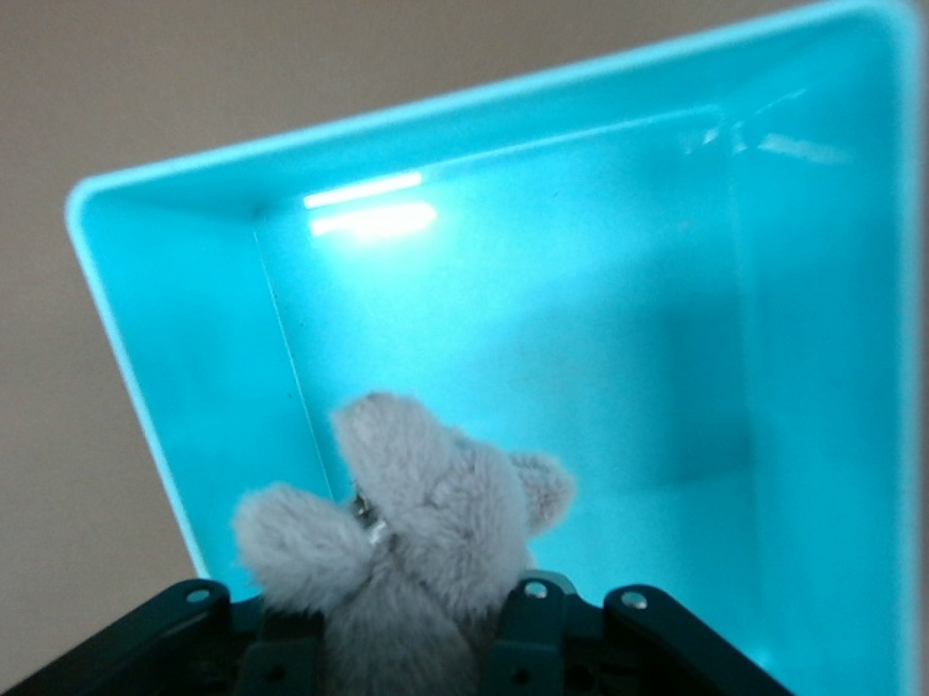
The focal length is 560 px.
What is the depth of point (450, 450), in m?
0.13
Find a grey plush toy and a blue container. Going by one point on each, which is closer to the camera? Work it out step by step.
Grey plush toy: pixel (411, 572), depth: about 11.2 cm
Blue container: pixel (636, 264), depth: about 25.8 cm
Depths: 11.2 < 25.8
Closer to the camera: grey plush toy
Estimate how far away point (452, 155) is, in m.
0.24
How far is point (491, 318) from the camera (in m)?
0.27
